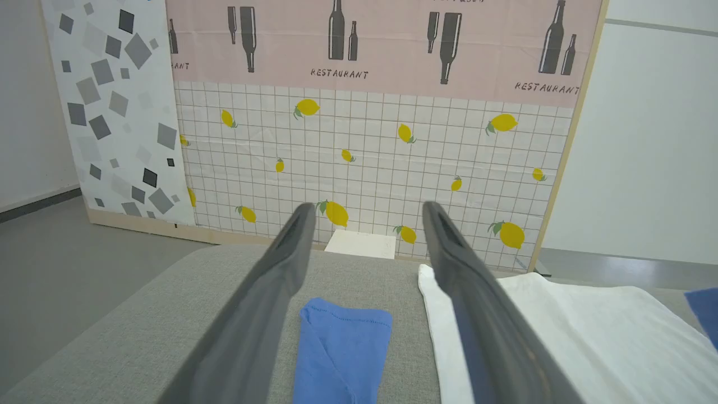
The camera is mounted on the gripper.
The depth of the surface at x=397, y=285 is 15.2 in.
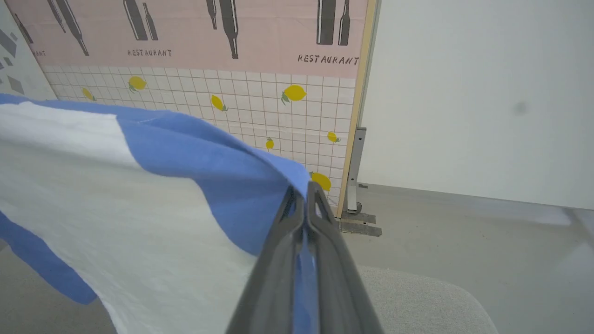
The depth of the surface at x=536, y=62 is 27.5 in.
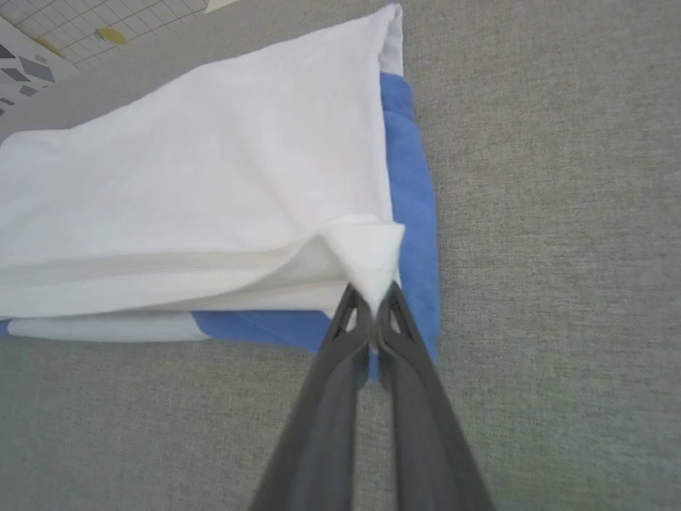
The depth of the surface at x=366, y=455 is 5.0 in.
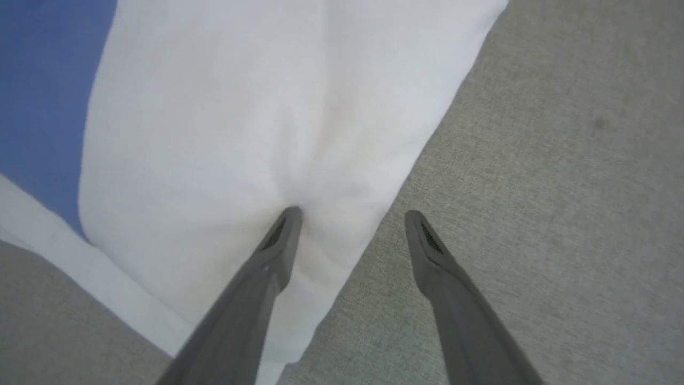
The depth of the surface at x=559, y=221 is 4.6 in.
